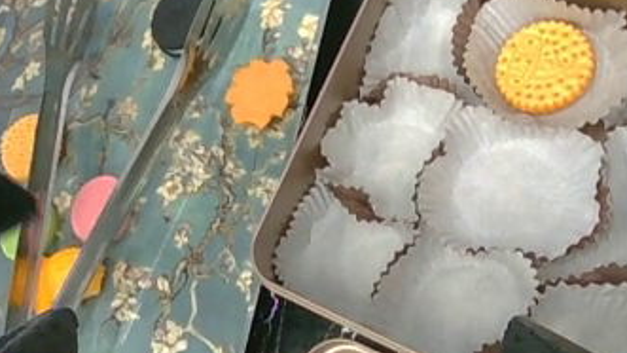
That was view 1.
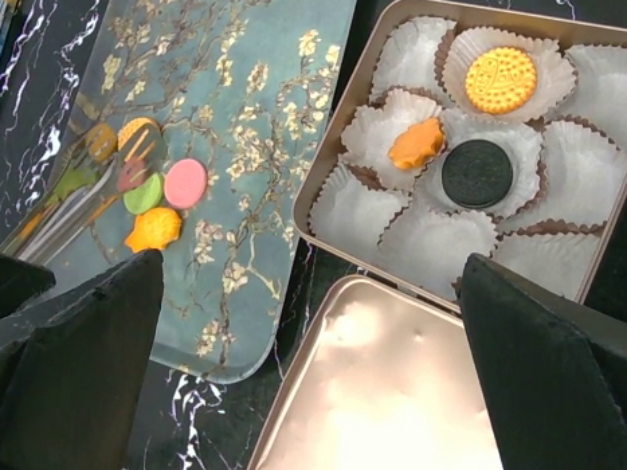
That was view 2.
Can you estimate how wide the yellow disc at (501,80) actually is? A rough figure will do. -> 5 centimeters
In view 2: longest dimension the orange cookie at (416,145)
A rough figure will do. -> 4 centimeters
